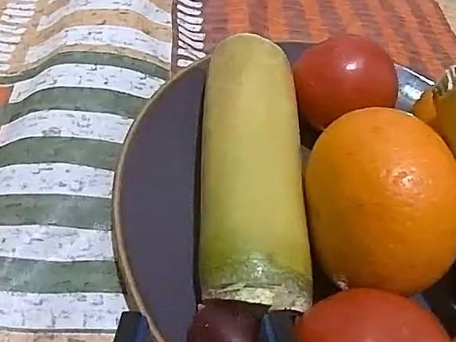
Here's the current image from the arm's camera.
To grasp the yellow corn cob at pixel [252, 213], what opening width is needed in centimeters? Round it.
3

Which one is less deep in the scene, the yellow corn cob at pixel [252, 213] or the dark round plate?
yellow corn cob

